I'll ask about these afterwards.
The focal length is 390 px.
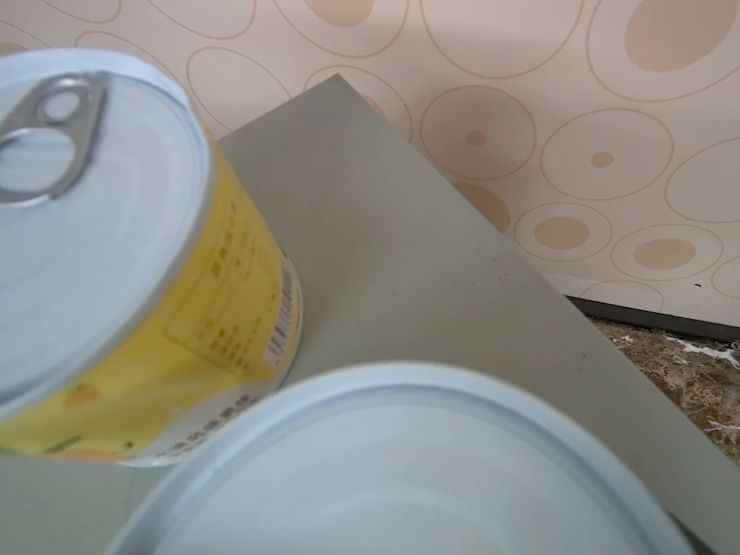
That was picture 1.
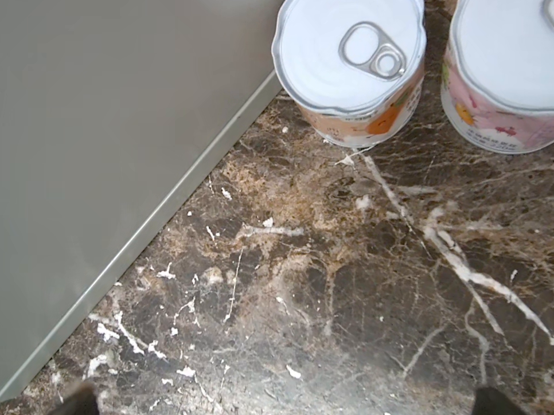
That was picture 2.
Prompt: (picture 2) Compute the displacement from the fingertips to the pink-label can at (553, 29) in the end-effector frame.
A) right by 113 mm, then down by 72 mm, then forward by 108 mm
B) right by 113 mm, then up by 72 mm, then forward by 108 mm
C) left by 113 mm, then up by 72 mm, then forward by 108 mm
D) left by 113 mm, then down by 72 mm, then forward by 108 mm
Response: B)

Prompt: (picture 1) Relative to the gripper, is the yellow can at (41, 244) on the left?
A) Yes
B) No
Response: A)

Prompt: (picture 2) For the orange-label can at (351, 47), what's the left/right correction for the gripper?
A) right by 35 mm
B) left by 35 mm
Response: A)

